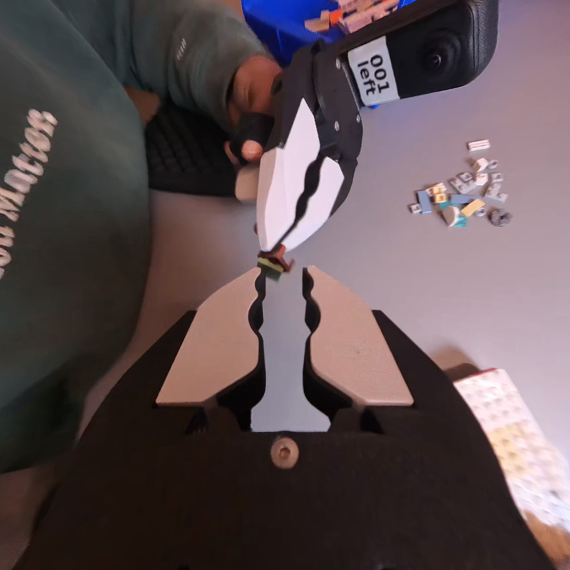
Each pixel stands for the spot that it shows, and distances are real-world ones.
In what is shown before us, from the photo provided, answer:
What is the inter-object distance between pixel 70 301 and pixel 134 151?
17.0 centimetres

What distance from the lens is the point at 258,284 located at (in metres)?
0.11

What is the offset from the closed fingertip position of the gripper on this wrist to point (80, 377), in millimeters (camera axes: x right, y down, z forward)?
(-192, 95, 80)

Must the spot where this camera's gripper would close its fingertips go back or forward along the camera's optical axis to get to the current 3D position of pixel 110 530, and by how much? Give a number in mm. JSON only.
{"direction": "back", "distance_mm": 104}

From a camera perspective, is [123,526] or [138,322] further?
[138,322]

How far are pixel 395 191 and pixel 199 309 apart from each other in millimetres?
231

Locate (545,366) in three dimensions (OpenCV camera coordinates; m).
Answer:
(0.198, 0.062, 0.182)

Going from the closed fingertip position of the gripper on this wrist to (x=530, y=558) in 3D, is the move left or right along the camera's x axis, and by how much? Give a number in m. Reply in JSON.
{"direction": "right", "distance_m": 0.042}

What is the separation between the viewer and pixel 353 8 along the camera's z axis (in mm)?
296

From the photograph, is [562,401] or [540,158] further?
[540,158]

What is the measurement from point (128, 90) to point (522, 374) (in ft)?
1.85

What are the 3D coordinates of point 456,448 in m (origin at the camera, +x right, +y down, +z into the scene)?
(0.038, 0.037, 0.054)

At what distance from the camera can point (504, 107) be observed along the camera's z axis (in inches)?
9.59

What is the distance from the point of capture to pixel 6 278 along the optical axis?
0.534ft

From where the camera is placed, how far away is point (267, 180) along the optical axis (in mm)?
133

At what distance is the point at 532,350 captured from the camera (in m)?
0.19

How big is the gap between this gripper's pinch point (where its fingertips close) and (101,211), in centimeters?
19.7

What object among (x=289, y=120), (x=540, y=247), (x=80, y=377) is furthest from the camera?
(x=80, y=377)

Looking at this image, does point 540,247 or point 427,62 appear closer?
point 427,62

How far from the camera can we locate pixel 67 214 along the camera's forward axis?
19.6cm

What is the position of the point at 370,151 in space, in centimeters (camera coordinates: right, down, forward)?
(9.3, -14.4, 25.9)

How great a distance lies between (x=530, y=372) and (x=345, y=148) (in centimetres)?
22.1

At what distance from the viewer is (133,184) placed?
253 millimetres

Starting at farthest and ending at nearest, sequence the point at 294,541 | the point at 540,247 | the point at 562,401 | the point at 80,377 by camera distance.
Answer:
1. the point at 80,377
2. the point at 540,247
3. the point at 562,401
4. the point at 294,541

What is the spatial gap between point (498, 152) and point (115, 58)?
1.386 feet

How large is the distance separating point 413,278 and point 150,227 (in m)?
0.29

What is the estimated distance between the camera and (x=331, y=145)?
17.5cm
